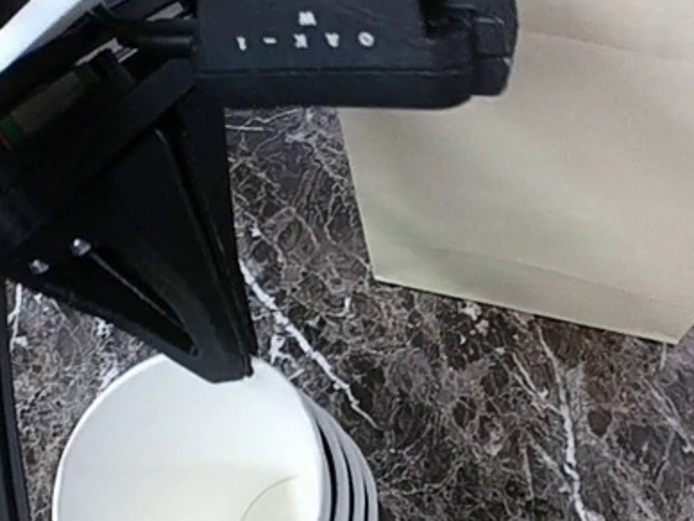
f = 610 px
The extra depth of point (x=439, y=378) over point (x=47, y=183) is 11 inches.
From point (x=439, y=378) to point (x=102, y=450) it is 9 inches.
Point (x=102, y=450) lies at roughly 7 inches from the camera.
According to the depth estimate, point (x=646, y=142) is 9 inches from the camera.
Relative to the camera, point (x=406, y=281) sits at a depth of 16 inches.
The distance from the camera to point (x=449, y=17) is 3 inches.
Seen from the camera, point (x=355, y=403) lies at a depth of 15 inches.
